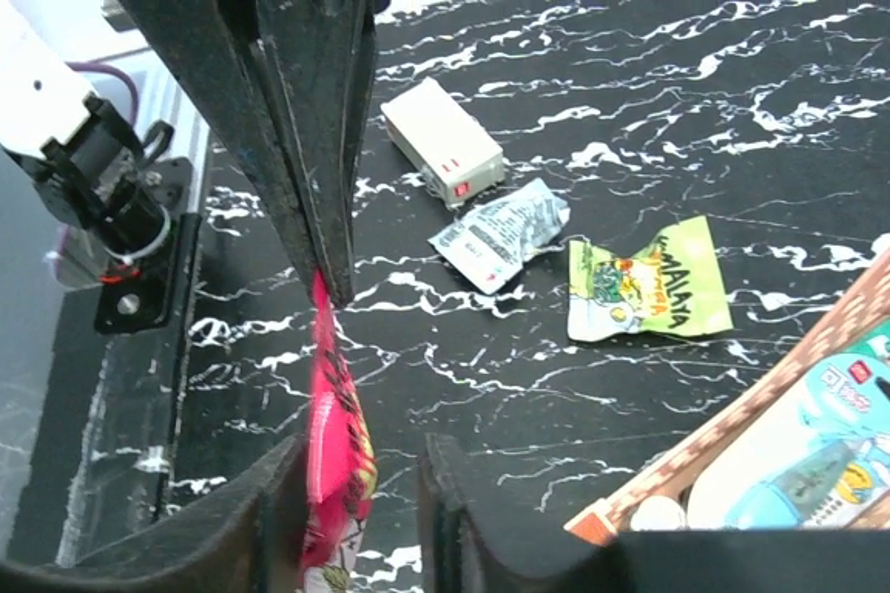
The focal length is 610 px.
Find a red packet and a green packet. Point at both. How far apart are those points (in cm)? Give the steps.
Red packet: pixel (340, 456), depth ≈ 12.2 cm
Green packet: pixel (665, 289), depth ≈ 42.0 cm
Gap across the image ≈ 21.2 cm
Depth gap = 42.0 - 12.2 = 29.8 cm
Total distance = √(gap across the image² + depth gap²) = √(21.2² + 29.8²) = 36.6 cm
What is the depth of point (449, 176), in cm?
48.4
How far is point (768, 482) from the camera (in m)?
0.328
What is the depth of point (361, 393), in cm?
45.2
